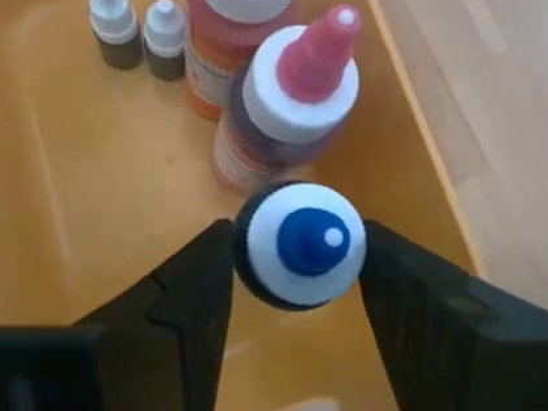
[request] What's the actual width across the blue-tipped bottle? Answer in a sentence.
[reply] Measured across, the blue-tipped bottle comes to 2.8 centimetres.
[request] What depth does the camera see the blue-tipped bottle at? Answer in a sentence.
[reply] Along the camera's viewing axis, the blue-tipped bottle is 8.5 centimetres out.
